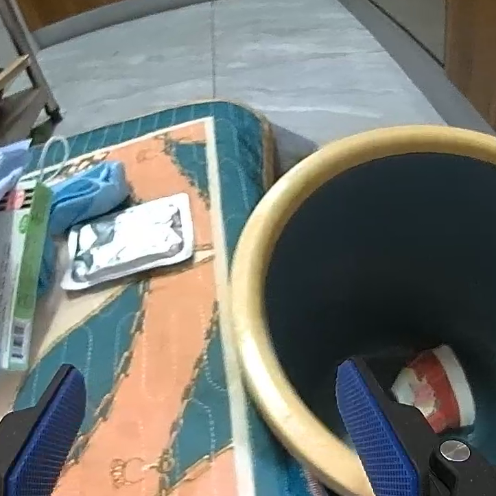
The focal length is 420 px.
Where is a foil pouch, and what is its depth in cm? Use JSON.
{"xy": [130, 239], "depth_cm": 28.8}
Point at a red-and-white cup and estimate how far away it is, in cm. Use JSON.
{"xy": [431, 383], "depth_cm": 36.9}
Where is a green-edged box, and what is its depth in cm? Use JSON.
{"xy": [17, 274], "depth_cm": 24.5}
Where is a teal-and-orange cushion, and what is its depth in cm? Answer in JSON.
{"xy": [143, 391], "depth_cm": 22.1}
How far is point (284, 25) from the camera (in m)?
1.117
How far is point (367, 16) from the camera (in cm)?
95.5
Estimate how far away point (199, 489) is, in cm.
17.6
